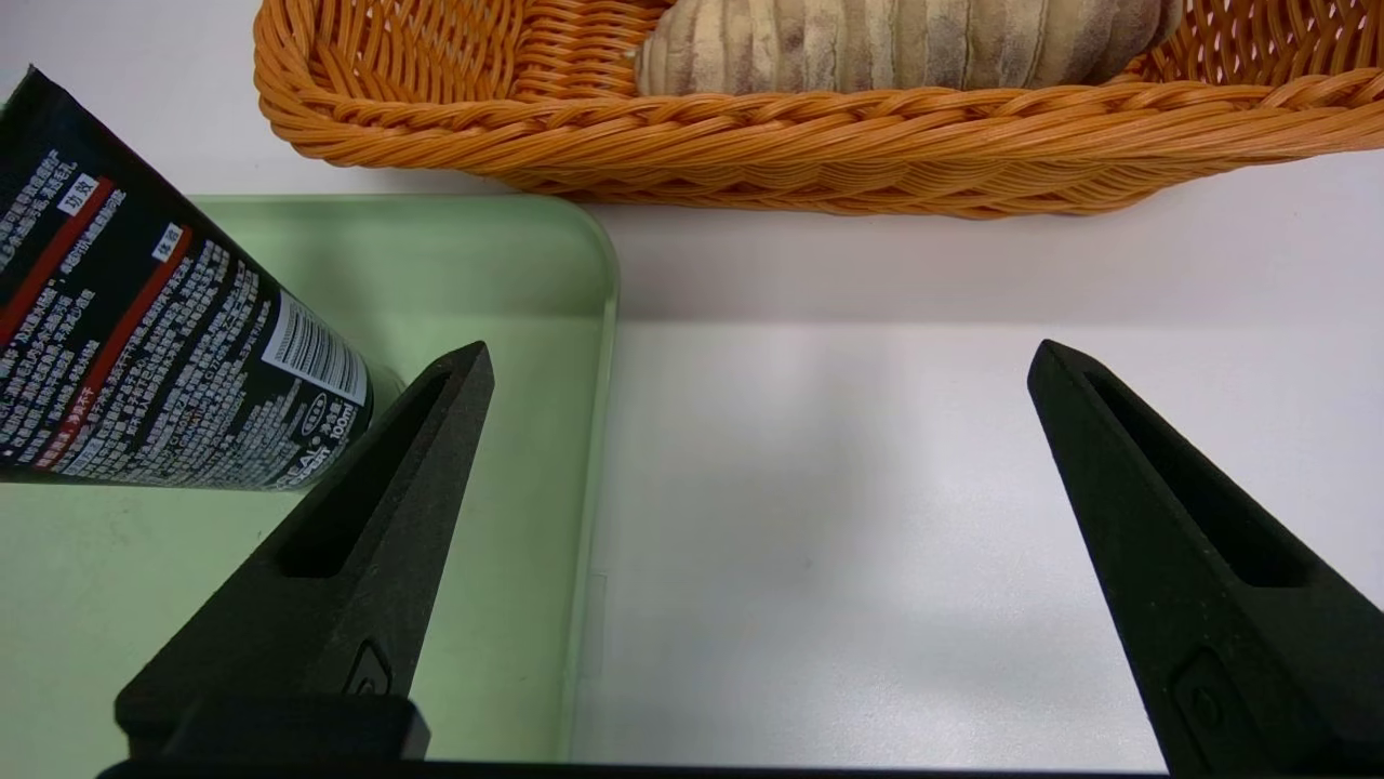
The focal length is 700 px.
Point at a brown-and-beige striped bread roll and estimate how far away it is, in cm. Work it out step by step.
Pixel: (737, 47)
Edge pixels: (640, 47), (1150, 47)
Size in pixels = 1150 − 640 = 510 px
Real size ≈ 14.1 cm
Distance from the camera = focal length × real size / size in pixels = 700 × 14.1 / 510 = 19.4 cm
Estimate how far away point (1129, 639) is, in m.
0.088
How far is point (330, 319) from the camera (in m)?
0.254
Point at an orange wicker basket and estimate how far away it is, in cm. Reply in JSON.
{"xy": [1285, 57], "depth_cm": 19.0}
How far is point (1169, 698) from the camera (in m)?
0.080
